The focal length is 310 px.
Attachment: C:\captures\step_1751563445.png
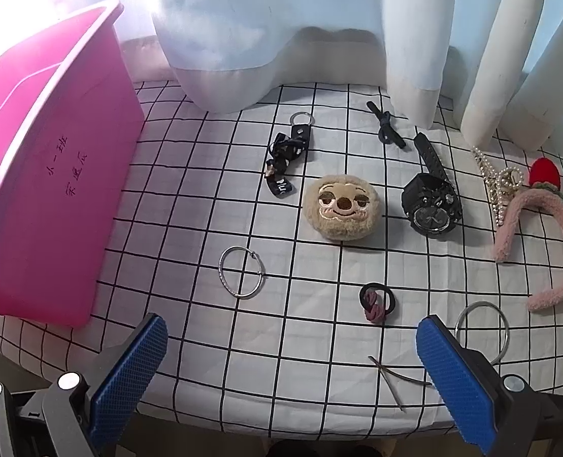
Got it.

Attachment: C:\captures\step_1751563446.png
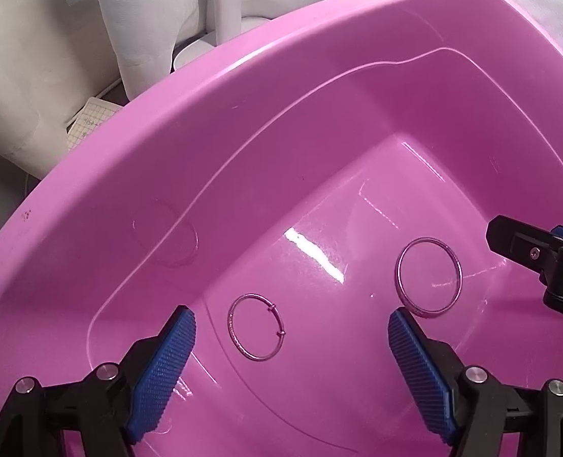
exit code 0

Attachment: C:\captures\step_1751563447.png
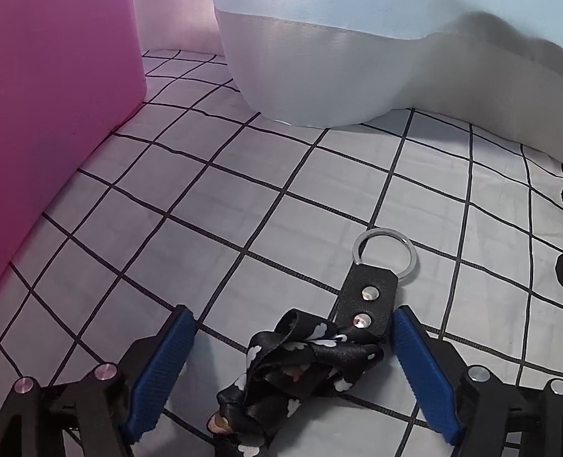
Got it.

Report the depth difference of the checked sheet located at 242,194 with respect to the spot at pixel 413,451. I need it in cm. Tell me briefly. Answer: Around 7.1 cm deeper.
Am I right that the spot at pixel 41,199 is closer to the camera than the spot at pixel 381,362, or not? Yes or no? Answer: No.
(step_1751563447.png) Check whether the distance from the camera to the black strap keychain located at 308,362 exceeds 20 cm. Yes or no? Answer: No.
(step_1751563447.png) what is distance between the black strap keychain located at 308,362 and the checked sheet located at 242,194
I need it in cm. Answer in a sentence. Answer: I'd say 9.4 cm.
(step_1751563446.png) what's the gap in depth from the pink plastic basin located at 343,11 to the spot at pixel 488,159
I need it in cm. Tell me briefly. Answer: Something like 14.0 cm.
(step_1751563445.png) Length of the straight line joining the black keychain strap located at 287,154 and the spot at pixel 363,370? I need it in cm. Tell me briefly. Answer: Approximately 23.9 cm.
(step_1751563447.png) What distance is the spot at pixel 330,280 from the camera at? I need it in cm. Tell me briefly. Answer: 13.0 cm from the camera.
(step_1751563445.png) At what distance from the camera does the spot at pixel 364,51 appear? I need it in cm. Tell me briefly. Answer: 36.4 cm.
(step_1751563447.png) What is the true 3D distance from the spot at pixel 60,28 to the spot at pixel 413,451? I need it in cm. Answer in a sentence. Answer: My estimate is 25.3 cm.
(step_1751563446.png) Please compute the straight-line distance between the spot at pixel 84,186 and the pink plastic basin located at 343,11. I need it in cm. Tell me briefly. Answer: Close to 10.7 cm.
